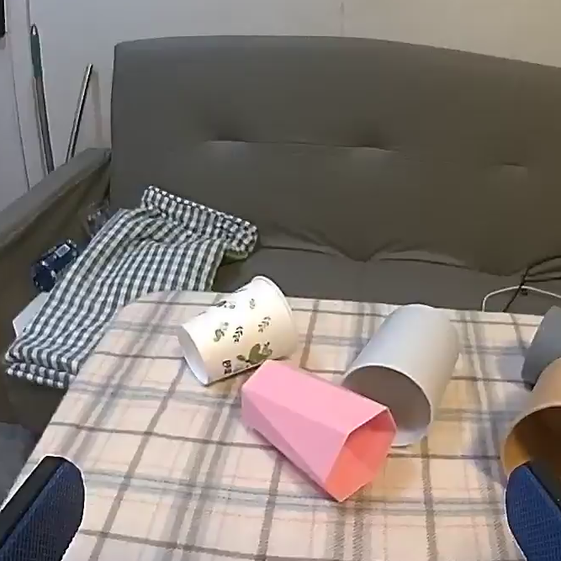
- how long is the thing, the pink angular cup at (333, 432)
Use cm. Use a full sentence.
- The longest visible dimension of the pink angular cup at (333, 432) is 10.9 centimeters.
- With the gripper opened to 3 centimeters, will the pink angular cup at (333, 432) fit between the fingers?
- no
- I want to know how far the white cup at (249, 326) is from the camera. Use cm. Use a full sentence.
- The picture puts the white cup at (249, 326) at a depth of 40.5 centimeters.
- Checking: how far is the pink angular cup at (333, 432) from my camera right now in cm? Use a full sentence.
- The camera sees the pink angular cup at (333, 432) at a depth of 30.1 centimeters.
